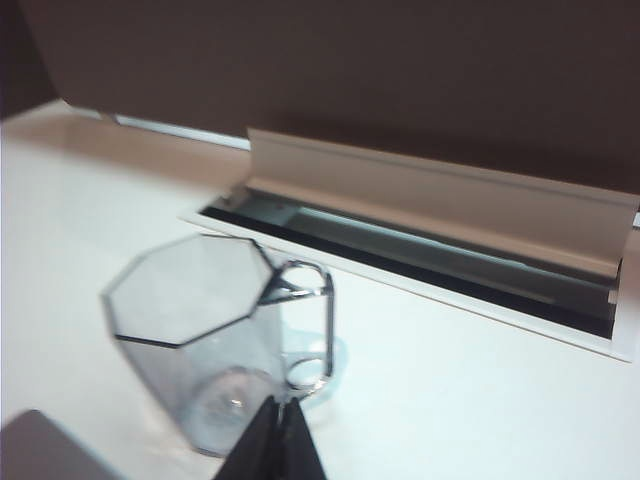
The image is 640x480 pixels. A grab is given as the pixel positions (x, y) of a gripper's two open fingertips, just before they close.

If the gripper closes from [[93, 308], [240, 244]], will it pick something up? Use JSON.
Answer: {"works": false, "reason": "slips"}

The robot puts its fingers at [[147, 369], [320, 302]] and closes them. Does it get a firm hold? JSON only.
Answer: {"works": false, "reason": "finger_hits_object"}

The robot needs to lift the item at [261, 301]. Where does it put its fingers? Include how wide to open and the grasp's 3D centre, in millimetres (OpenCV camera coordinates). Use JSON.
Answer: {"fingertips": [[117, 356], [290, 293]], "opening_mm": 90, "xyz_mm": [-60, 44, 236]}

